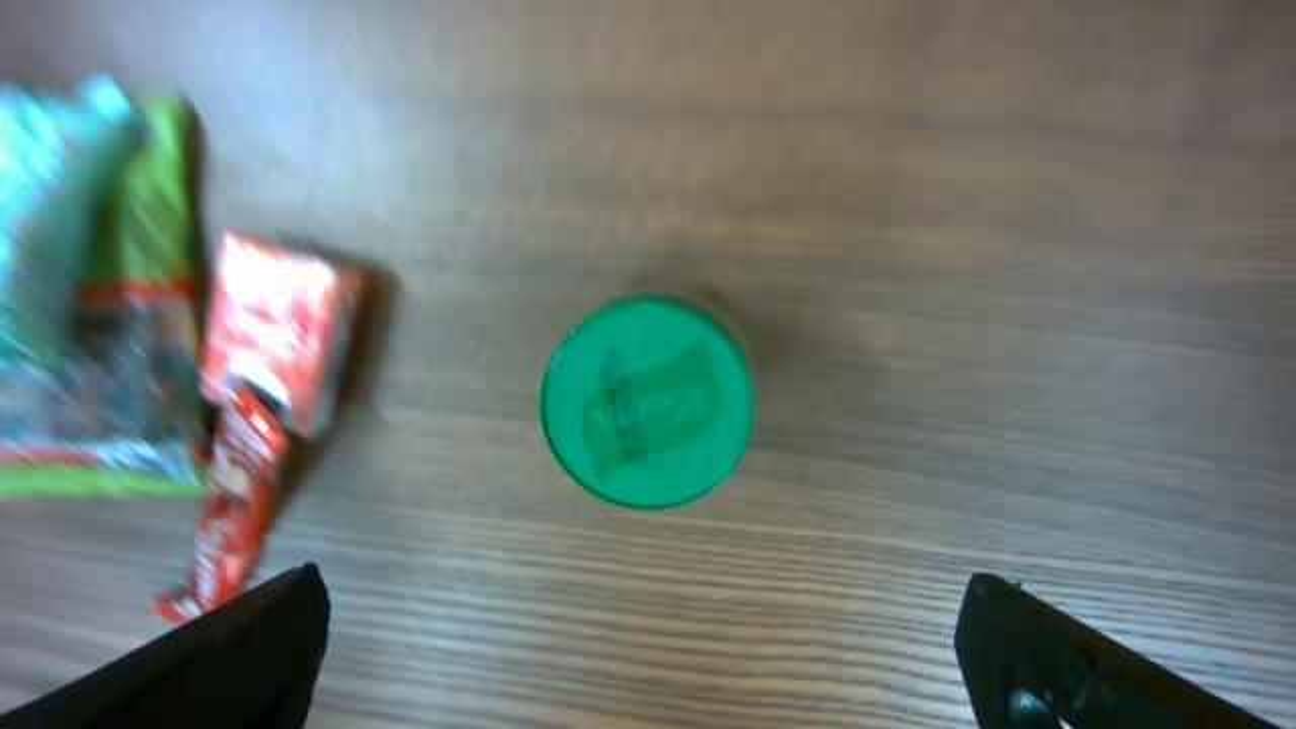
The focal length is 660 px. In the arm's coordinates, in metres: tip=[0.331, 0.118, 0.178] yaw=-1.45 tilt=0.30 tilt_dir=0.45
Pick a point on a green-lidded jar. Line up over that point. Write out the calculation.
Green-lidded jar: pixel (651, 377)
Where the gripper would land: (677, 431)
Gap right in the picture ~ -0.007 m
Gap up in the picture ~ 0.016 m
Picture right, in the arm's axes = (cos(yaw), sin(yaw)) = (cos(-1.45), sin(-1.45)) = (0.121, -0.993)
Picture up, in the arm's axes = (-sin(yaw), cos(yaw)) = (0.993, 0.121)
Move = gap right * picture right + gap up * picture up = -0.007 * (0.121, -0.993) + 0.016 * (0.993, 0.121) = (0.015, 0.009) m
Target = tip + move = (0.331, 0.118) + (0.015, 0.009) = (0.346, 0.127) m
Length of the move = sqrt(0.015**2 + 0.009**2) = 0.017 m
Lined up to begin with (within 0.02 m)? 0.017 < 0.02, so yes
